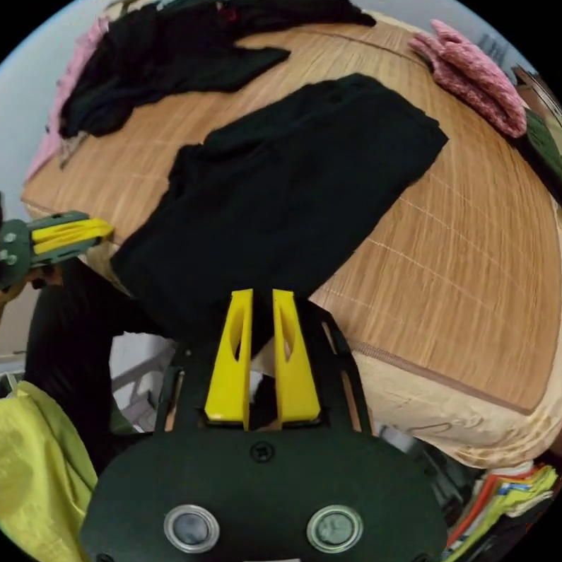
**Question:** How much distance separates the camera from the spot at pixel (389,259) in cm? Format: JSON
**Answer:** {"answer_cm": 21}

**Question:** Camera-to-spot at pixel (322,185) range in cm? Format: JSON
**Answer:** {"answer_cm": 22}

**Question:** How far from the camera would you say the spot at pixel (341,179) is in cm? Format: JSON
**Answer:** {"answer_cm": 22}

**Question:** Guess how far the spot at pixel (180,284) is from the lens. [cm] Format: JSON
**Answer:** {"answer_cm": 21}

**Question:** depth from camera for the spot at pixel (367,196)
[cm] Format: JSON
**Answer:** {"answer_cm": 21}

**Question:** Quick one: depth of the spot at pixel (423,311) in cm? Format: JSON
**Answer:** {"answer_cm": 20}

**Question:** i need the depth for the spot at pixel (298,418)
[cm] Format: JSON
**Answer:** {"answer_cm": 6}

